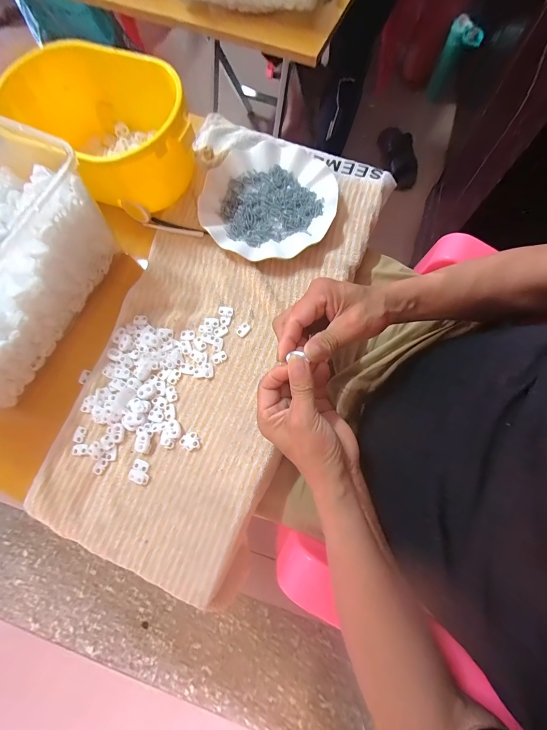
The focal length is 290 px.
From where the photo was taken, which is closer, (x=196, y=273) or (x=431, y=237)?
(x=196, y=273)

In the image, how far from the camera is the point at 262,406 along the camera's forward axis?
28.5cm

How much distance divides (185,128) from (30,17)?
132.6 centimetres

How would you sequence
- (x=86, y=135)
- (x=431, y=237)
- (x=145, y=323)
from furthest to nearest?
(x=431, y=237), (x=86, y=135), (x=145, y=323)

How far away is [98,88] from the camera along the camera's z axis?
40.6cm

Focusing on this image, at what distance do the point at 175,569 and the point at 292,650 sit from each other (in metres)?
0.633

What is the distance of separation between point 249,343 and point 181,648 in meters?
0.821

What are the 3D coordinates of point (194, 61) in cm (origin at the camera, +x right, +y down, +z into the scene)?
(-32.0, -122.9, 117.0)

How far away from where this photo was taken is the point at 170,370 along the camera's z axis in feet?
1.187

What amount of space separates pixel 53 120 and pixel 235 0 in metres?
0.383

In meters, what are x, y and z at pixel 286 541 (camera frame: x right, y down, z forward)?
(0.016, 0.222, 0.365)

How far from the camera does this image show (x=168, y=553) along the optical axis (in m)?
0.312

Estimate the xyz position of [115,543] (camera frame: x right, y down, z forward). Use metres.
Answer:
(-0.173, 0.195, 0.317)

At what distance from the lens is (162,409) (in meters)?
0.350

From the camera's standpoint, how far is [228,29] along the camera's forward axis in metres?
0.520

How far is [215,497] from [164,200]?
1.283 ft

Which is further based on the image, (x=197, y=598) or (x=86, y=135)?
(x=86, y=135)

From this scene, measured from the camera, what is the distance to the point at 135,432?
344mm

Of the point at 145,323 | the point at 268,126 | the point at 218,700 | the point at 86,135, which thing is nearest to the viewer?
the point at 145,323

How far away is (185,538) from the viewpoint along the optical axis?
1.033ft

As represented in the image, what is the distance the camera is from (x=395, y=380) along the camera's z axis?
1.269 feet

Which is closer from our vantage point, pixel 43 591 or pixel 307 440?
pixel 307 440

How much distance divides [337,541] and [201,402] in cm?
20.6
